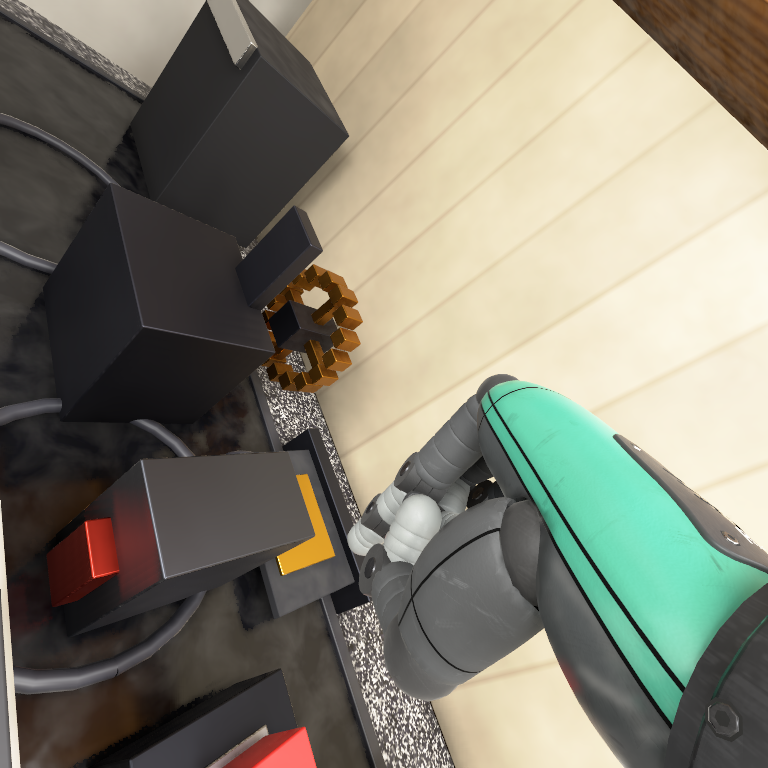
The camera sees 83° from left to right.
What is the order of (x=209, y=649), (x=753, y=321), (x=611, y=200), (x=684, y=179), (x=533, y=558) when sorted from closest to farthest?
1. (x=533, y=558)
2. (x=209, y=649)
3. (x=753, y=321)
4. (x=684, y=179)
5. (x=611, y=200)

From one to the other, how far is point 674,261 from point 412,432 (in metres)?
0.43

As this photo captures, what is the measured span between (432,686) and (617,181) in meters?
0.65

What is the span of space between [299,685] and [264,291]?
450mm

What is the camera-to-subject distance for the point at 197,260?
47.2cm

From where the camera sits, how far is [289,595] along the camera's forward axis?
50.3 centimetres

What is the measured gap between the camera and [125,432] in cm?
49.3

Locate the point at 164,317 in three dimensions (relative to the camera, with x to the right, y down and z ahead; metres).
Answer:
(-0.200, -0.061, 0.393)

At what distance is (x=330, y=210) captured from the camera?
2.828 feet

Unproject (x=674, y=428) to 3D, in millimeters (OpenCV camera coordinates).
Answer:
(345, 53, 512)

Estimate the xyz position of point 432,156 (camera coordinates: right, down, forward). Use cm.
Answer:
(8.3, -38.9, 73.8)

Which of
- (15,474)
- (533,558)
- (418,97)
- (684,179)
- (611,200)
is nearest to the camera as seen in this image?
(533,558)

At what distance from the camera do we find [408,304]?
2.422ft

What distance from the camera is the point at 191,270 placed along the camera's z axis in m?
0.46

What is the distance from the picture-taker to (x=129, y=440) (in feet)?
1.61

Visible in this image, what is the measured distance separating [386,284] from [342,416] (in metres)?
0.25

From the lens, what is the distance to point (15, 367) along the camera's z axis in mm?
441

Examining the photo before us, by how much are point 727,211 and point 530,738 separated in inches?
27.68

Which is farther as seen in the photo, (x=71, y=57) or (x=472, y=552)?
(x=71, y=57)

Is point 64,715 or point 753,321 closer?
point 64,715

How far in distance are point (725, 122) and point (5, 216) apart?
868 mm

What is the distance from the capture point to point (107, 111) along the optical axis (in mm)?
781
